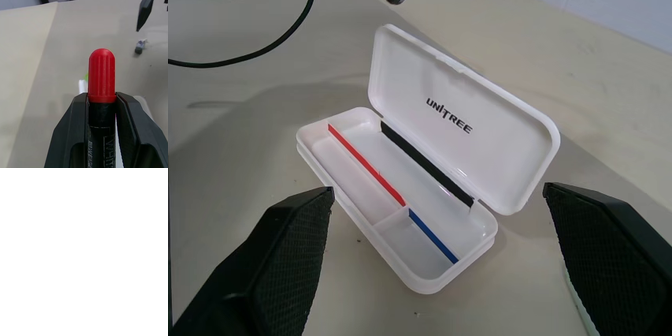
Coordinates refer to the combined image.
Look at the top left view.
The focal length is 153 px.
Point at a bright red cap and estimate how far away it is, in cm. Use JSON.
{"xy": [102, 76], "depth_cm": 9.2}
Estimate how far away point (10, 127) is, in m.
0.342
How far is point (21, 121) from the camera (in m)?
0.345
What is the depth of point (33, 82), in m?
0.410
